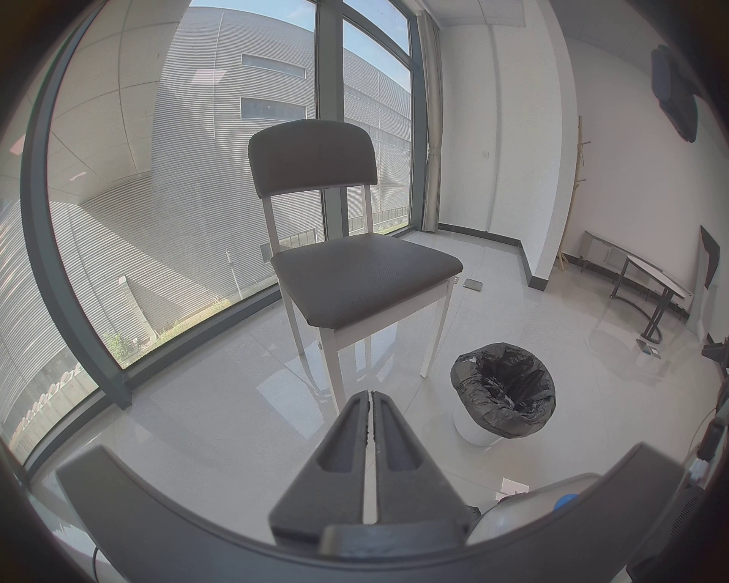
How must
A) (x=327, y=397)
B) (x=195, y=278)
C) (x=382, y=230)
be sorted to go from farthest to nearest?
(x=382, y=230)
(x=195, y=278)
(x=327, y=397)

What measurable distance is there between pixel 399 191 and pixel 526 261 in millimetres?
1519

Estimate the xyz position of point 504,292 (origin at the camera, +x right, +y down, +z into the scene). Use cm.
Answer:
(93.7, 0.1, 114.5)

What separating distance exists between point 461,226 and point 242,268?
2586mm

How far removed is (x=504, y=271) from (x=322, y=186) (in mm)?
1601

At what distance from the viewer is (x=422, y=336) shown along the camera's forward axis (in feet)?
2.762

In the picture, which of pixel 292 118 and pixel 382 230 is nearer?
pixel 292 118

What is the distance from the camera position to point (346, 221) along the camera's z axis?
126.8 centimetres

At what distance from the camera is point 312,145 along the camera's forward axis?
1.485ft

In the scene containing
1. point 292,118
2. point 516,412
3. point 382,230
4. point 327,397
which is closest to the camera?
point 516,412

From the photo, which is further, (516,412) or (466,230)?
(466,230)

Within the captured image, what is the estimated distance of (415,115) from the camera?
69.94 inches

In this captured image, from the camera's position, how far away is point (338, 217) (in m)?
1.236

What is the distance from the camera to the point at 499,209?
2.039 meters

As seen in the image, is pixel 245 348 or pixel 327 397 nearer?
pixel 327 397

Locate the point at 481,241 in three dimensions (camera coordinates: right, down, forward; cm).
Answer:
(146.0, -64.2, 218.5)

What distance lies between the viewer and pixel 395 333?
2.836ft

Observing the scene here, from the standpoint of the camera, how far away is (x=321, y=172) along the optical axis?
49.5 cm

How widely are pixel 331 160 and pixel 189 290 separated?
2.826 feet

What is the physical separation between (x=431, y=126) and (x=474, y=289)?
1.986 m

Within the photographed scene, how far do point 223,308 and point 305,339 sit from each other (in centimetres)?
50.9

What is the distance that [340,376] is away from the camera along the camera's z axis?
0.365 metres

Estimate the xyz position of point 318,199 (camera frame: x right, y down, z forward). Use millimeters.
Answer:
(-307, -629, 1236)
